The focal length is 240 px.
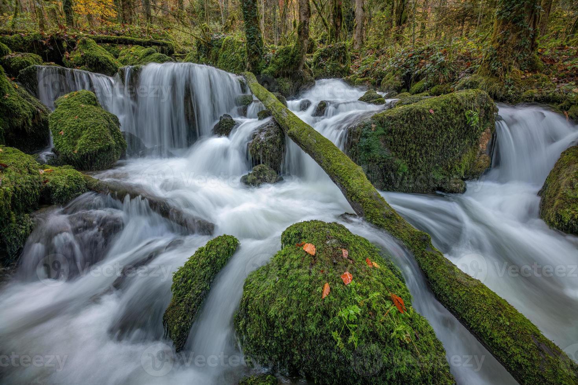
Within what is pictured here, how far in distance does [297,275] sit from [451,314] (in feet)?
5.47

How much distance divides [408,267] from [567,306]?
191cm

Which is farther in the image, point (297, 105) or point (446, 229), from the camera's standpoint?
point (297, 105)

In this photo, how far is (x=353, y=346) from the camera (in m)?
1.60

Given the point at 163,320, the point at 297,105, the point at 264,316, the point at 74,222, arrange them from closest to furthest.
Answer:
the point at 264,316 → the point at 163,320 → the point at 74,222 → the point at 297,105

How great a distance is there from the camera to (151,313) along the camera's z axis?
2600 mm

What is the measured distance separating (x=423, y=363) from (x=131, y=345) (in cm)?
258

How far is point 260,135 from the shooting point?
618 cm

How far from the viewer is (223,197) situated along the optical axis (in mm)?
5109

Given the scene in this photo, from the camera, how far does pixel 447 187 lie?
16.7ft

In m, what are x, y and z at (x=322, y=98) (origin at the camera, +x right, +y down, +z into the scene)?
(1.41, -4.01, 10.16)

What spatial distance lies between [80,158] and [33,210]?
77.7 inches

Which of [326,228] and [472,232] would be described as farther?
[472,232]

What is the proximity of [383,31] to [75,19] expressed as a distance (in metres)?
19.7

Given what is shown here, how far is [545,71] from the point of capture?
6.74m

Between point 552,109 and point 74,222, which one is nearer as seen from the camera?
point 74,222

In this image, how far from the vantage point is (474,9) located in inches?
442

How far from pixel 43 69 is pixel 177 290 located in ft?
30.4

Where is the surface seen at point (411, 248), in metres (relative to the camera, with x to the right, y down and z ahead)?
(1.30, 0.59, 2.53)

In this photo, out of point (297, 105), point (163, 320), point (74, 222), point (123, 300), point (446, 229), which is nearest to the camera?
point (163, 320)

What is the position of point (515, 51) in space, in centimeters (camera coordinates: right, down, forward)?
(610, -380, 642)

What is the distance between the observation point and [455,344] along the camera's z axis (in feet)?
7.50

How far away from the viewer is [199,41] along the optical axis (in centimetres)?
1153
